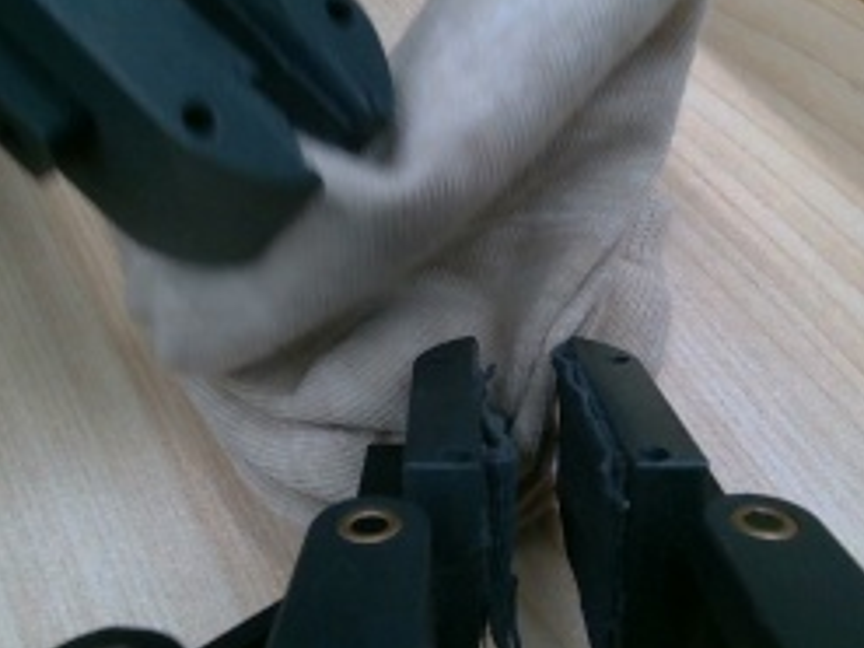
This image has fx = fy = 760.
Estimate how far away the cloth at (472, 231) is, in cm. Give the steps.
Actual span ≈ 7.1 cm
Opposite edges: (229, 444), (698, 35)
Span in the image = sqrt((698 - 229)^2 + (444 - 35)^2) = 622 px
Depth = focal length * actual span / span in the image = 760 * 7.1 / 622 = 8.7 cm
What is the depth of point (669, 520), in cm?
6.9
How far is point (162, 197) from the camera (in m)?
0.07
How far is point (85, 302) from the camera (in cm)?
13.0
